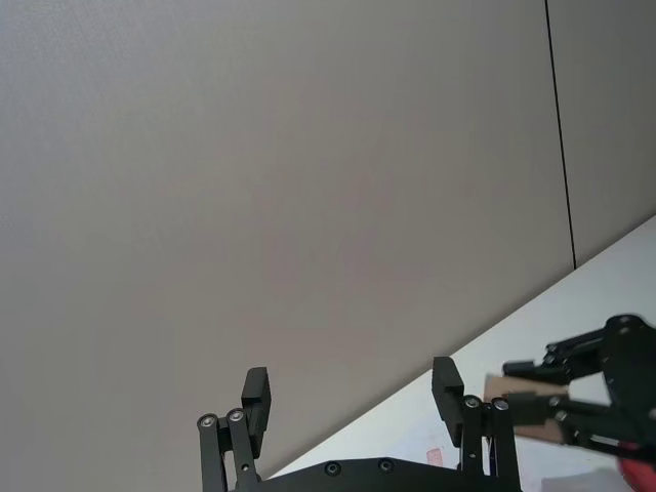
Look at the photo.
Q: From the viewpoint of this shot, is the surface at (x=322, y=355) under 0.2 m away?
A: no
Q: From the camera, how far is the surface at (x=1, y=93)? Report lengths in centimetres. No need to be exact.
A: Somewhere near 24 cm.
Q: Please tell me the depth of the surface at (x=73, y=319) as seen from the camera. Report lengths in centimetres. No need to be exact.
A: It's 27 cm away.
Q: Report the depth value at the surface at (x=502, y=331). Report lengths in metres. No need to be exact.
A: It's roughly 0.46 m from the lens.
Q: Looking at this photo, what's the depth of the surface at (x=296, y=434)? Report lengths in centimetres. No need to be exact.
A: About 37 cm.
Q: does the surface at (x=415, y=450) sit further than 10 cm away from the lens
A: yes
